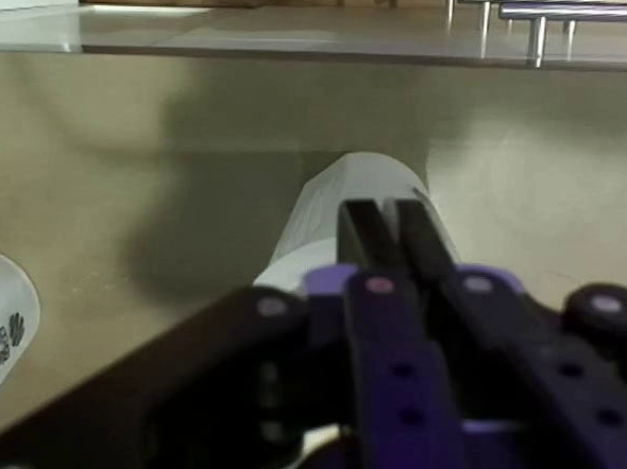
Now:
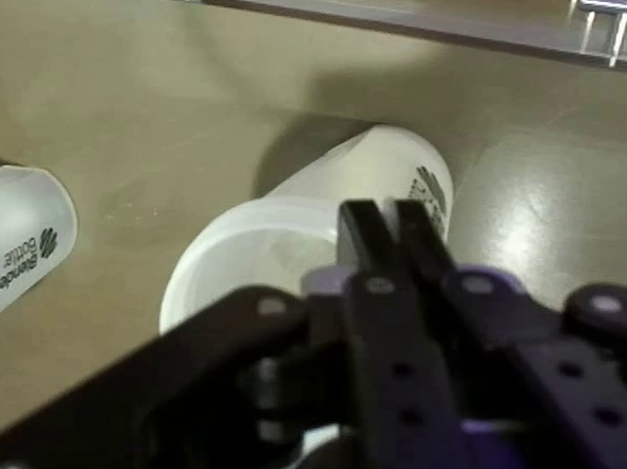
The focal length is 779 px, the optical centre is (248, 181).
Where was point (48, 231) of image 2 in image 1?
[15, 317]
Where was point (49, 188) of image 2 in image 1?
[5, 270]
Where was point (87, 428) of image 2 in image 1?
on the gripper
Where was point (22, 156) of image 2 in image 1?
out of view
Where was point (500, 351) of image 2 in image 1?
on the gripper
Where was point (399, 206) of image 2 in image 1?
on the gripper
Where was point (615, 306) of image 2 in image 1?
on the gripper
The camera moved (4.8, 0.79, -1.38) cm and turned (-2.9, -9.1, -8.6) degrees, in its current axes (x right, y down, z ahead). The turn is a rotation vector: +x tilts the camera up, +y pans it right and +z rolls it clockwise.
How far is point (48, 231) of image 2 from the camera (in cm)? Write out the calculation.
Same point in image 1: (15, 317)
Lens distortion: small
Without the rotation = (15, 317) rotated by (2.9, 9.1, 8.6) degrees = (131, 247)
Parallax in x = 131 - 48 = 83 px
Pixels from centre = 131 - 248 = -117 px
Depth = (focal length * move right - pixels from centre * move ahead) / parallax = (779 * 4.8 - (-117) * (-1.38)) / 83 = (3739.2 - 161.46) / 83 = 3577.74 / 83 = 43.1 cm
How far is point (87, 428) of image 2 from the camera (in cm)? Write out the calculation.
Same point in image 1: it moves with the camera, so can't triangulate
Depth by eye: about 9.4 cm
